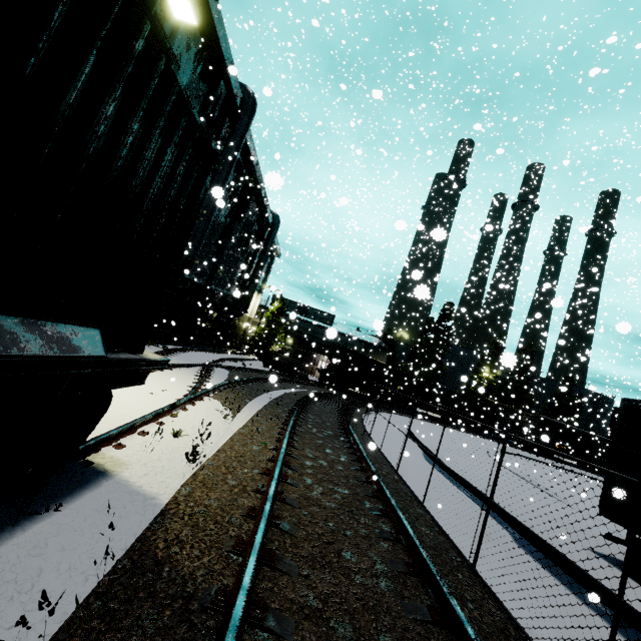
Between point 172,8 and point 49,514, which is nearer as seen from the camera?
point 49,514

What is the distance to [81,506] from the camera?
121 inches

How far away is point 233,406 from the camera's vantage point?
9953 mm

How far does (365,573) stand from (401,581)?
46 centimetres

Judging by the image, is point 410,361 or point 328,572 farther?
point 410,361

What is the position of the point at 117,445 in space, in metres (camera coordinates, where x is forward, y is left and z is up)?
(4.45, 2.82, -1.73)

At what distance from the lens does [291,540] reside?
3758mm

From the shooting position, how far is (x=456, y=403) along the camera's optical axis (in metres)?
43.9

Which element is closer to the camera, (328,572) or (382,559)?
(328,572)

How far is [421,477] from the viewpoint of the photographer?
9.54m

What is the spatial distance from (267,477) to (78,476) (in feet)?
8.80

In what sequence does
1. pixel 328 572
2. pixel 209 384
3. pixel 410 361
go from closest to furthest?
pixel 328 572, pixel 209 384, pixel 410 361

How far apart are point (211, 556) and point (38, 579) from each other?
1.30 metres

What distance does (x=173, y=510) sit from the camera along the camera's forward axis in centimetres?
371

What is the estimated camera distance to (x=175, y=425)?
20.2 feet

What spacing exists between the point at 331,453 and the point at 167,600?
6.01 metres

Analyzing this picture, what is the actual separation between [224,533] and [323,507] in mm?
1917

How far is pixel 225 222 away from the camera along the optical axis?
26.1 metres

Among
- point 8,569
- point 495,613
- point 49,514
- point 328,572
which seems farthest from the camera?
point 495,613

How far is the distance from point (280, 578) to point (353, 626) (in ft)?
2.44

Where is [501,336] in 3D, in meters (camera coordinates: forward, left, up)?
(51.81, -29.23, -2.51)

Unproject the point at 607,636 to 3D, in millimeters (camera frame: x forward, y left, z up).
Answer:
(4980, -4459, -4910)

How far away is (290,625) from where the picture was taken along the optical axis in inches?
101
